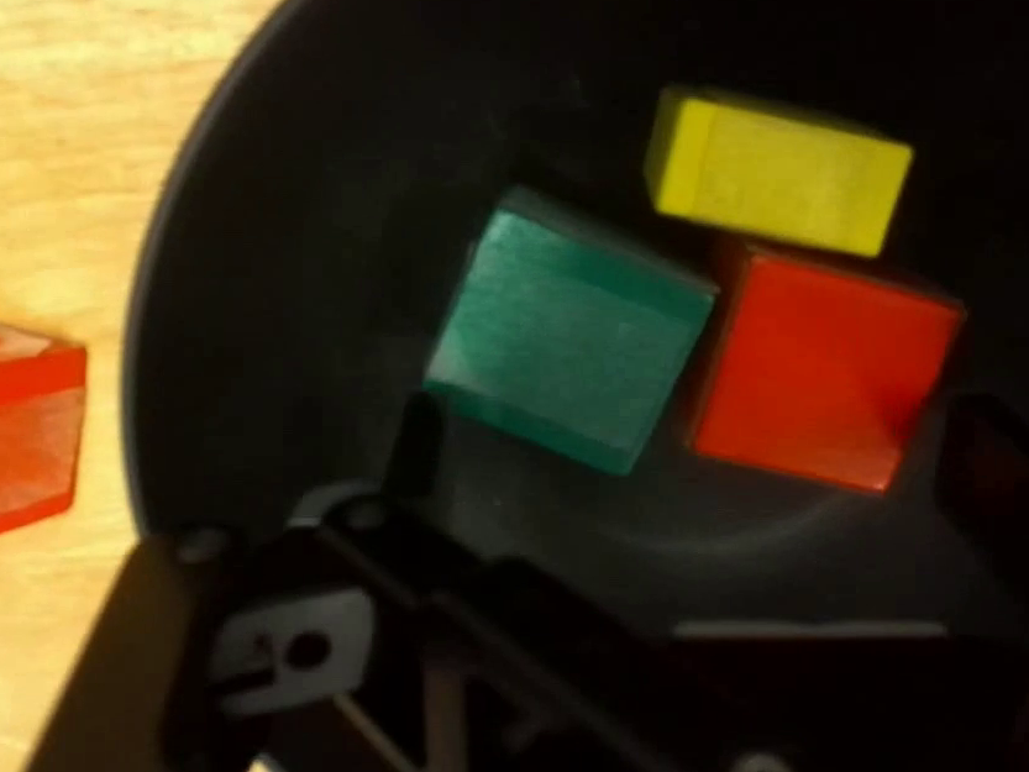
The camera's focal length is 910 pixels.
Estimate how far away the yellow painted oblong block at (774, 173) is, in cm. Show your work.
Real size ≈ 2.0 cm
Edge pixels: (761, 235), (790, 108)
Apparent size = √((790 - 761)² + (235 - 108)²) = 130 px
Distance from the camera = focal length · real size / apparent size = 910 · 2.0 / 130 = 14.0 cm
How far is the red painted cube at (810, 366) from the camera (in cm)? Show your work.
Real size ≈ 3.8 cm
Edge pixels: (713, 344), (928, 393)
Apparent size = √((928 - 713)² + (393 - 344)²) = 221 px
Distance from the camera = focal length · real size / apparent size = 910 · 3.8 / 221 = 15.6 cm
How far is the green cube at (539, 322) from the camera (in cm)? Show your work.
Real size ≈ 4.0 cm
Edge pixels: (461, 285), (671, 387)
Apparent size = √((671 - 461)² + (387 - 285)²) = 233 px
Distance from the camera = focal length · real size / apparent size = 910 · 4.0 / 233 = 15.6 cm
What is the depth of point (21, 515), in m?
0.190
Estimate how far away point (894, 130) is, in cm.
15.5
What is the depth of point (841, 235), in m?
0.144
